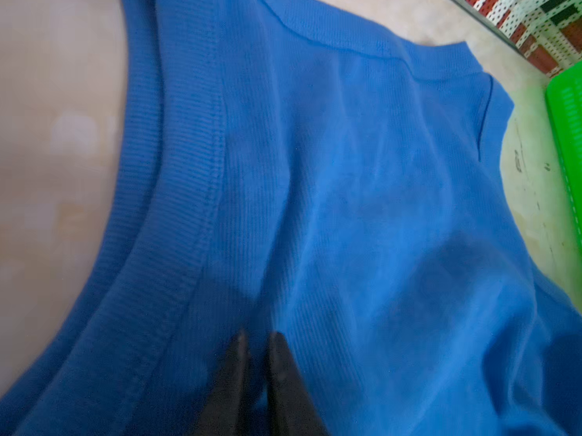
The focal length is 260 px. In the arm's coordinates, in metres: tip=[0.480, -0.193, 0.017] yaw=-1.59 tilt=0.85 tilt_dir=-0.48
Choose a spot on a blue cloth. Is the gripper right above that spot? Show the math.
Blue cloth: pixel (312, 213)
Spot straight below the gripper: (252, 350)
Offset right in the picture: about 0.023 m
Offset up in the picture: about 0.047 m
Picture right, in the arm's axes = (cos(yaw), sin(yaw)) = (cos(-1.59), sin(-1.59)) = (-0.019, -1.000)
Picture up, in the arm's axes = (-sin(yaw), cos(yaw)) = (1.000, -0.019)
Move = offset right * picture right + offset up * picture up = 0.023 * (-0.019, -1.000) + 0.047 * (1.000, -0.019) = (0.047, -0.024) m
New position = tip + move = (0.480, -0.193) + (0.047, -0.024) = (0.527, -0.217) m
Length of the move = sqrt(0.047^2 + (-0.024)^2) = 0.053 m
Lined up (within 0.02 m)? 0.053 >= 0.02, so no
